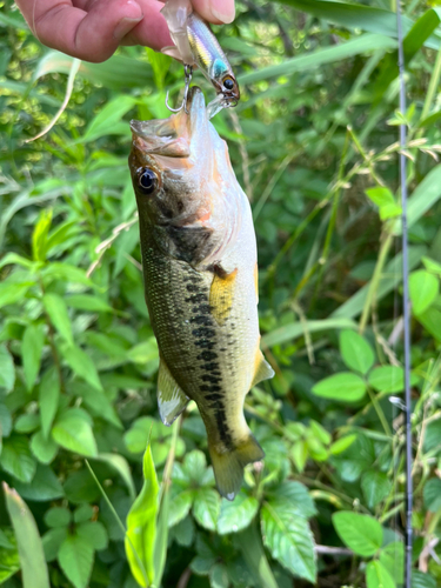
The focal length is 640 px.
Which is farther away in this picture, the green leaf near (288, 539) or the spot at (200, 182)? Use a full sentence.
In terms of distance to the camera, between the green leaf near (288, 539) and the spot at (200, 182) the larger belongs to the green leaf near (288, 539).

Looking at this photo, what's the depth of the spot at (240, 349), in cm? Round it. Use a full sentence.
The range from the camera to the spot at (240, 349) is 35 centimetres.

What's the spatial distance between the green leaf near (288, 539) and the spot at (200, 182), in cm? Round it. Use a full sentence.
The green leaf near (288, 539) and the spot at (200, 182) are 24 centimetres apart.

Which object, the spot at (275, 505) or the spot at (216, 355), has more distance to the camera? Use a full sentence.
Comparing the spot at (275, 505) with the spot at (216, 355), the object at greater depth is the spot at (275, 505).

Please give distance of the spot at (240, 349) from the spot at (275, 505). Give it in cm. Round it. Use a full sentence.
The Euclidean distance from the spot at (240, 349) to the spot at (275, 505) measures 15 centimetres.

